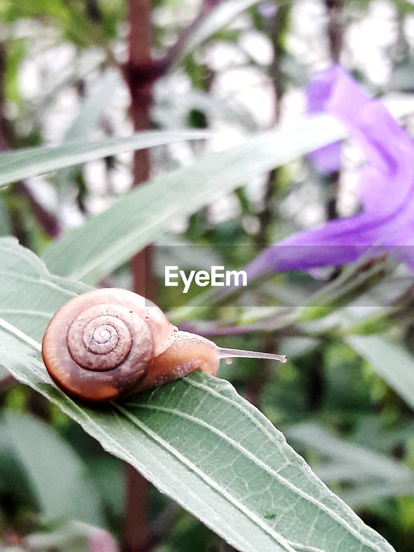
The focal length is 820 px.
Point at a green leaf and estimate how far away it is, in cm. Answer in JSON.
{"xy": [177, 199], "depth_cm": 12.9}
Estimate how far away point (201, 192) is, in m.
0.128
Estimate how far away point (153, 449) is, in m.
0.093
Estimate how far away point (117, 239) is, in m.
0.129
